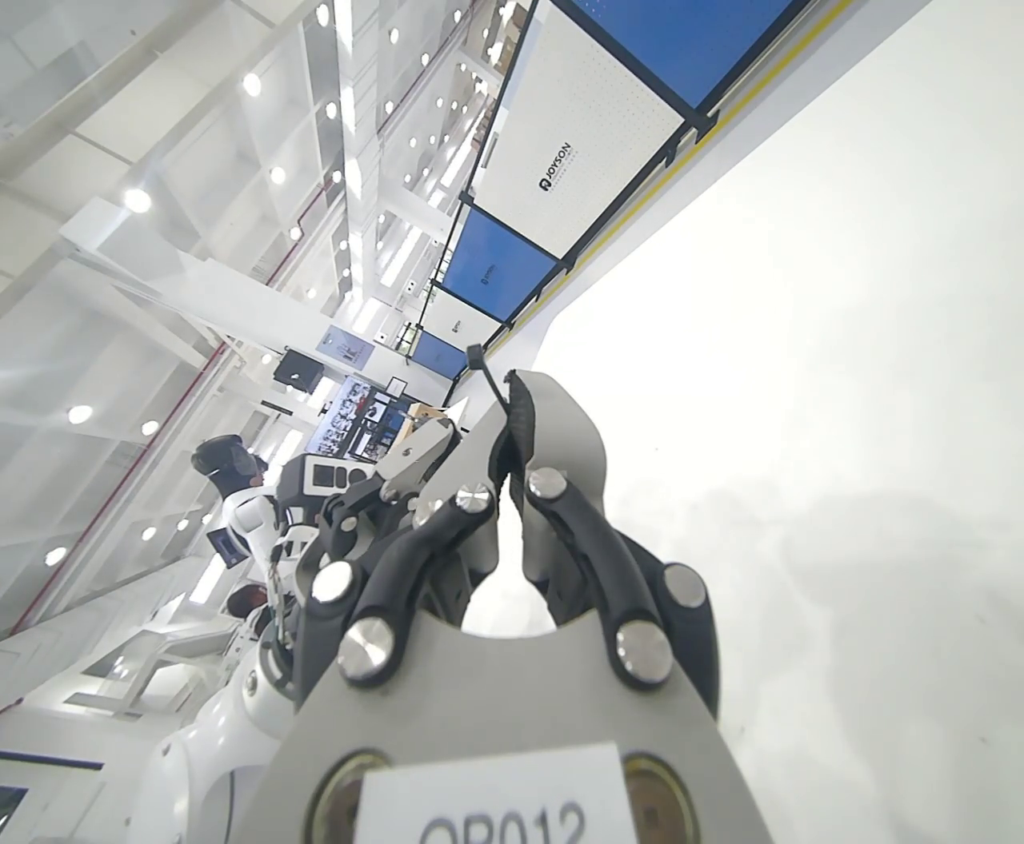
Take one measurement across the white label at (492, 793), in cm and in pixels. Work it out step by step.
True size: about 3.4 cm
Endpoints: (361, 793), (626, 793)
Size in the image = 626 - 361 = 265 px
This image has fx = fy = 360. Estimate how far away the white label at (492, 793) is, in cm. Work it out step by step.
Depth = focal length * true size / size in the image = 360 * 3.4 / 265 = 4.6 cm
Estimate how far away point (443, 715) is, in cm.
5.1
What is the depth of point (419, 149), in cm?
646.9
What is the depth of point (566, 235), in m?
2.769
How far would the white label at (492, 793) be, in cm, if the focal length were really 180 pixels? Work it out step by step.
Depth = focal length * true size / size in the image = 180 * 3.4 / 265 = 2.3 cm
